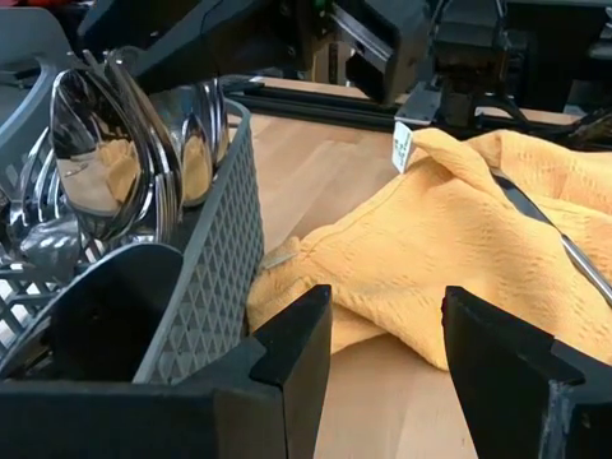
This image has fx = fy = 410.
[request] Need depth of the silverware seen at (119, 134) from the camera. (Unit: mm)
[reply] 160
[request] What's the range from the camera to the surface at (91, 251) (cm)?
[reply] 16.7
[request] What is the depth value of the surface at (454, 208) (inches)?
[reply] 14.4
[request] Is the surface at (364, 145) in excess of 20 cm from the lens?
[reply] Yes
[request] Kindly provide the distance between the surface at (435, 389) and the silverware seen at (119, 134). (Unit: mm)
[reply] 221
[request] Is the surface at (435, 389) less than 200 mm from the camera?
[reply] No
